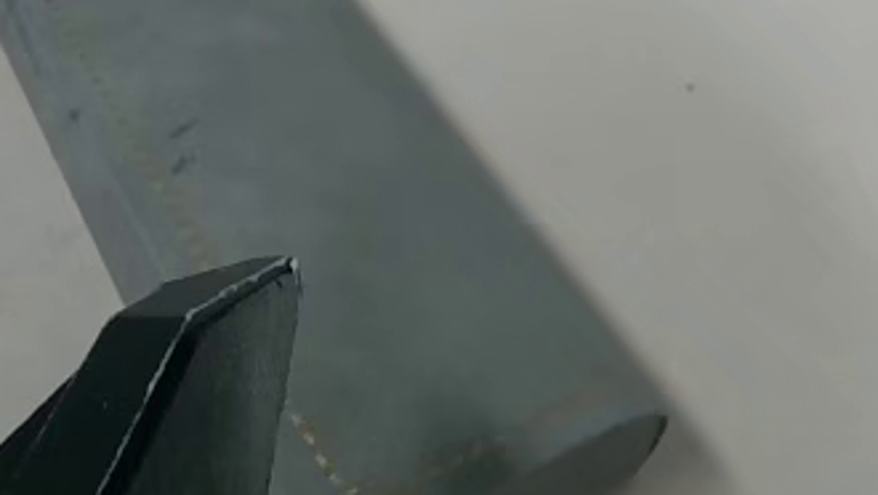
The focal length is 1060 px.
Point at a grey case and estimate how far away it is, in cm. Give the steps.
Pixel: (230, 115)
Edges: (118, 281), (441, 119)
Size in the image = √((441 - 118)² + (281 - 119)²) = 361 px
Actual size ≈ 5.3 cm
Depth = focal length · actual size / size in the image = 1060 · 5.3 / 361 = 15.6 cm
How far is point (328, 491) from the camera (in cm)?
11.6
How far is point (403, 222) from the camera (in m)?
0.145
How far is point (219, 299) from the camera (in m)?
0.083
